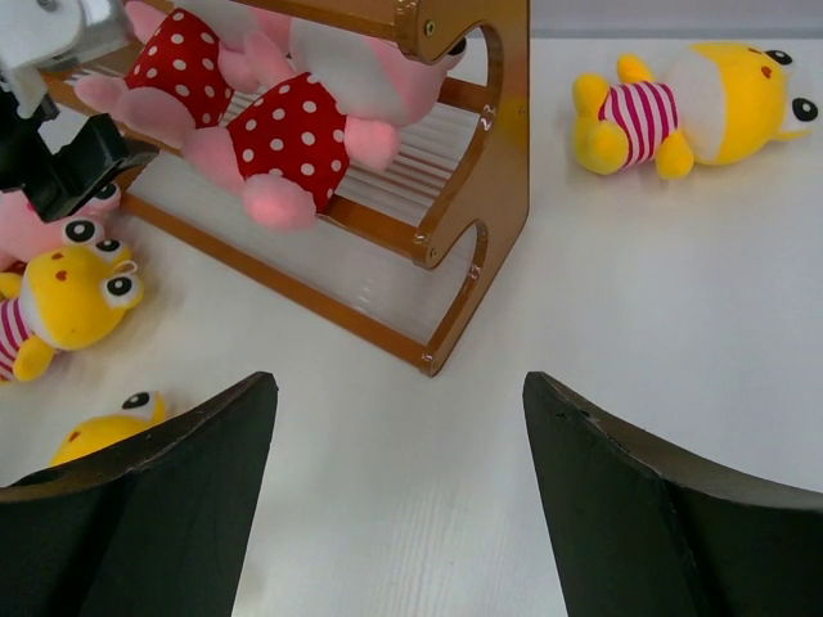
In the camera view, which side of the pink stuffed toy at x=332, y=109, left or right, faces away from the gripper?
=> Left.
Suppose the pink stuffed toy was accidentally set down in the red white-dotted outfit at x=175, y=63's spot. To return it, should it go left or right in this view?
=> Right.
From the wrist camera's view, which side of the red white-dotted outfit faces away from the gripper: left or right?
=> Left.
